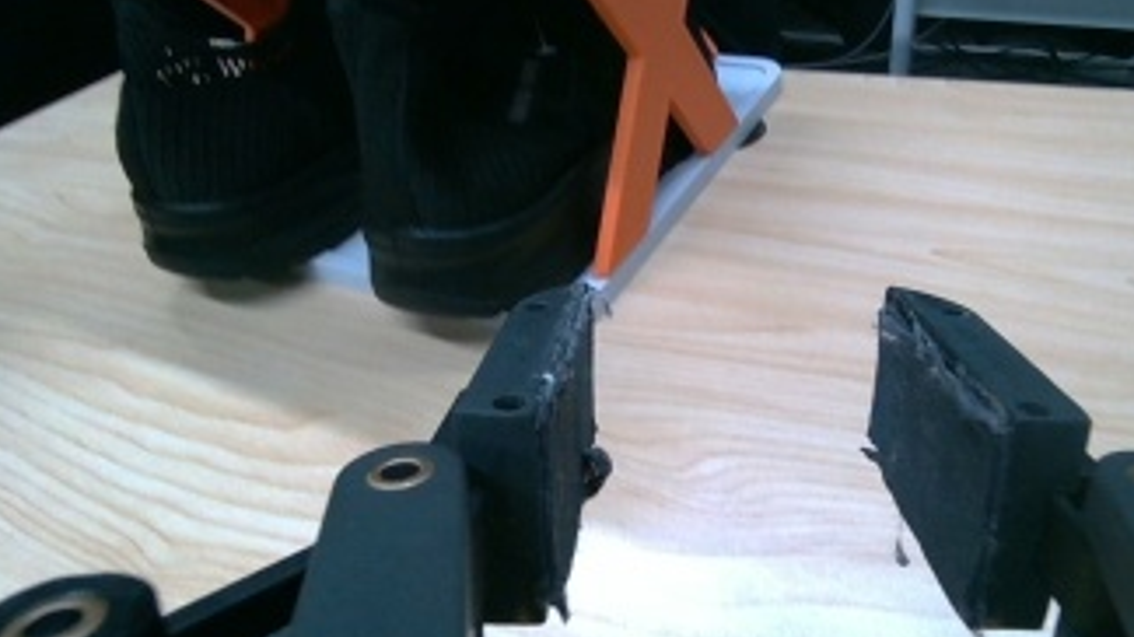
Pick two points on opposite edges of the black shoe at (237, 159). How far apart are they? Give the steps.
Physical size ≈ 9.9 cm
Edges: (234, 44), (241, 275)
Size in pixels = √((241 - 234)² + (275 - 44)²) = 231 px
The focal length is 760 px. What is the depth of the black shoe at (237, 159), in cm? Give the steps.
Distance = focal length · physical size / size in pixels = 760 · 9.9 / 231 = 32.6 cm
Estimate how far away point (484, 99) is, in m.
0.317
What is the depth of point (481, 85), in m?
0.320
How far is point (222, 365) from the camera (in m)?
0.327
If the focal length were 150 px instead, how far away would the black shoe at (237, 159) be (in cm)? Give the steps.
Distance = focal length · physical size / size in pixels = 150 · 9.9 / 231 = 6.4 cm
